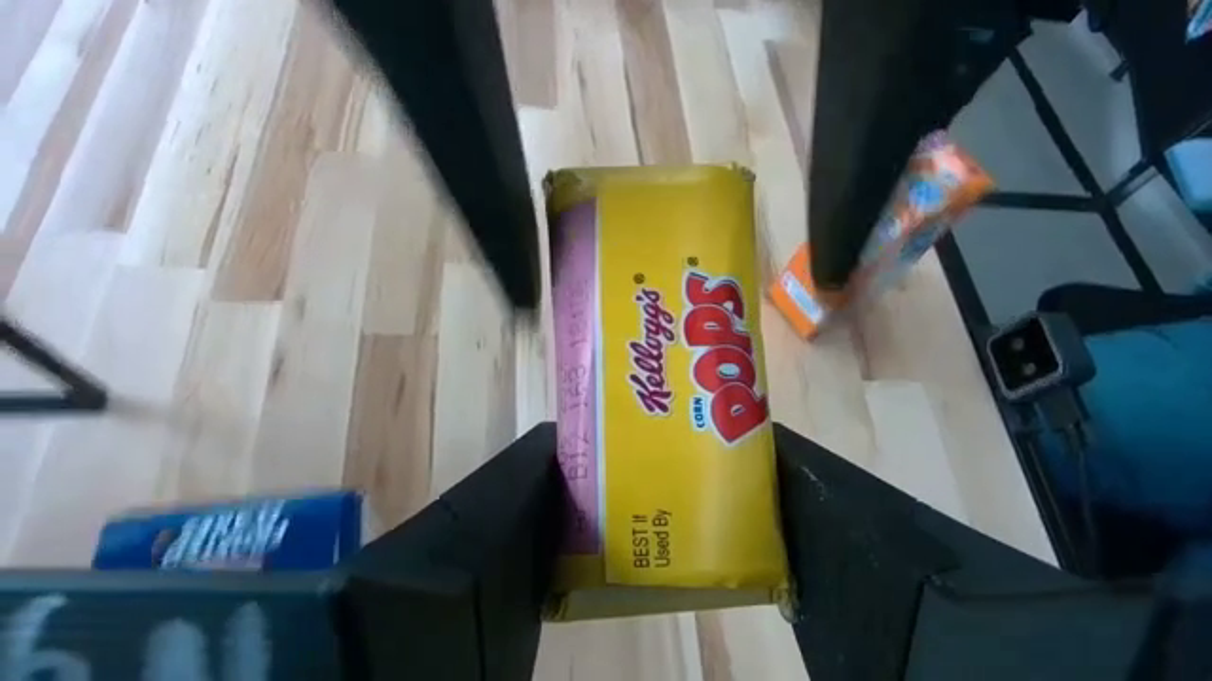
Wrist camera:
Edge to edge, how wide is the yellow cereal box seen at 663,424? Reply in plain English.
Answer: The span of the yellow cereal box seen at 663,424 from edge to edge is 30 mm.
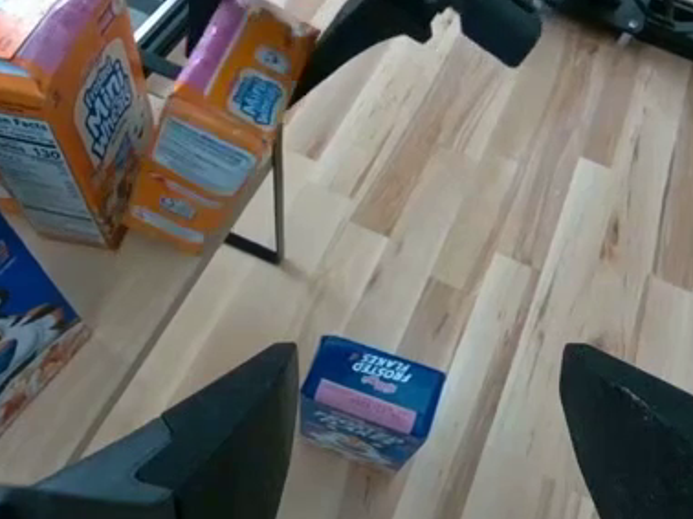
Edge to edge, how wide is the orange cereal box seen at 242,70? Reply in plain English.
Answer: The span of the orange cereal box seen at 242,70 from edge to edge is 43 mm.
